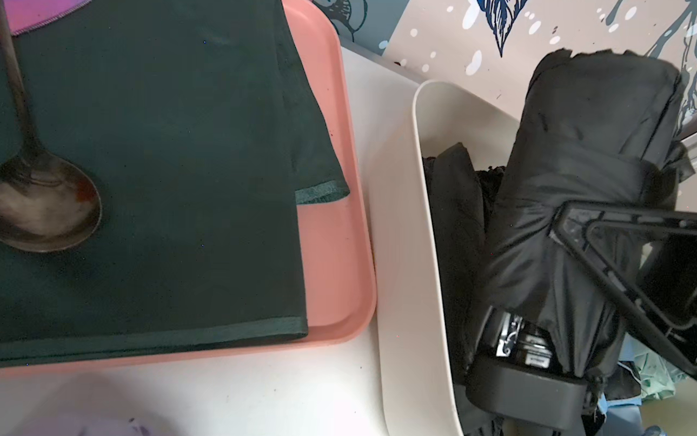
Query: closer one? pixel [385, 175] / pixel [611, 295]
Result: pixel [611, 295]
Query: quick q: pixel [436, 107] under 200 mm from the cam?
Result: No.
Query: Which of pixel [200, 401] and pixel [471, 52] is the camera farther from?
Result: pixel [471, 52]
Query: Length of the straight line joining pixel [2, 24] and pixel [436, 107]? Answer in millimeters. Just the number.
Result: 243
